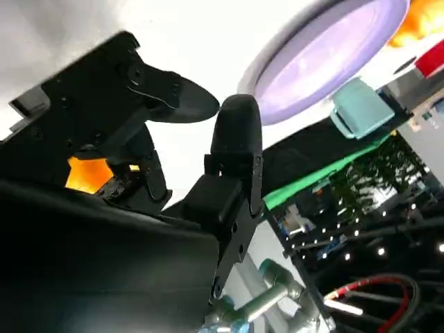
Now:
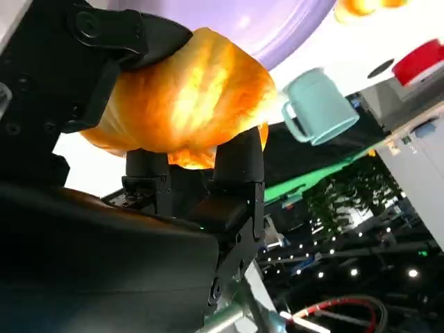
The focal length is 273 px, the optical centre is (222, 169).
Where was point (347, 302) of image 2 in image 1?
[376, 281]
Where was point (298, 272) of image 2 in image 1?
[324, 256]
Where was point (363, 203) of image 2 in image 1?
[386, 182]
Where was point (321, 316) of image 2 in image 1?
[351, 297]
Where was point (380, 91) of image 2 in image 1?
hidden
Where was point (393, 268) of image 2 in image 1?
[421, 245]
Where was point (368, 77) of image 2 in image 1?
[394, 73]
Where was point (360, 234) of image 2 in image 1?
[384, 213]
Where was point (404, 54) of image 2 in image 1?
[424, 51]
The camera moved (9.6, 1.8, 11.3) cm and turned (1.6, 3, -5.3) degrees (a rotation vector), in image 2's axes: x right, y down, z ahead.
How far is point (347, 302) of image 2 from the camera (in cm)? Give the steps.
In image 1: (376, 281)
Lens distortion: small
Without the rotation = (376, 281) rotated by (-1.6, -3, 5.3) degrees = (348, 300)
Disparity in y = 300 - 302 = -2 px, too small to triangulate
Depth by eye ≈ 411.3 cm
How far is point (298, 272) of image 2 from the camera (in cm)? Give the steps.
In image 1: (324, 256)
Lens distortion: small
Without the rotation = (324, 256) rotated by (-1.6, -3, 5.3) degrees = (300, 271)
Disparity in x = 300 - 298 = 2 px, too small to triangulate
Depth by eye ≈ 449.8 cm
